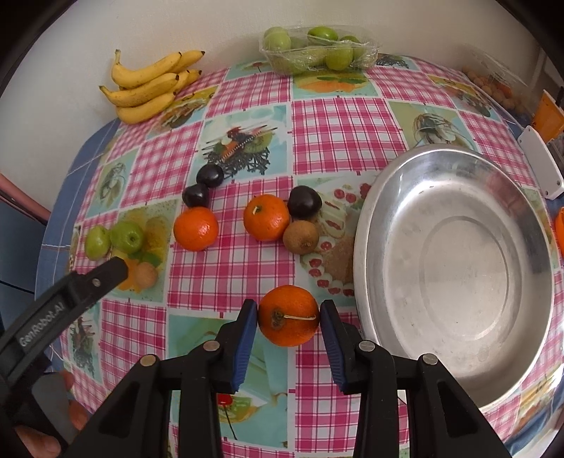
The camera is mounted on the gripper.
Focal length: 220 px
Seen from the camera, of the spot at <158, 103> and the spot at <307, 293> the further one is the spot at <158, 103>.
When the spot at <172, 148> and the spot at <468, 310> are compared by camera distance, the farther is the spot at <172, 148>.
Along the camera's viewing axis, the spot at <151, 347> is 16.9 cm out.
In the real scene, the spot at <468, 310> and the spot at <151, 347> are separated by 29.6 cm, point to point.
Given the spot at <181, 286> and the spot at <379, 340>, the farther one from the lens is the spot at <181, 286>.
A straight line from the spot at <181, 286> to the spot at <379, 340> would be 17.0 cm long.
